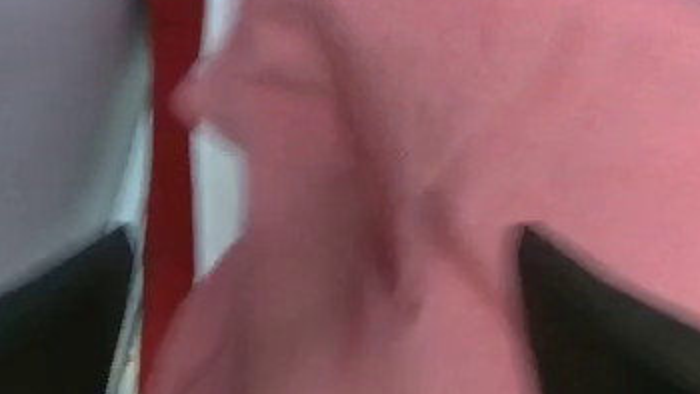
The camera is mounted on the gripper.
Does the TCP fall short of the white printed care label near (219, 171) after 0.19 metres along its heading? no
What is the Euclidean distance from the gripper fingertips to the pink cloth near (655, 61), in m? around 0.131 metres
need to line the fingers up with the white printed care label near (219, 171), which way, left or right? left
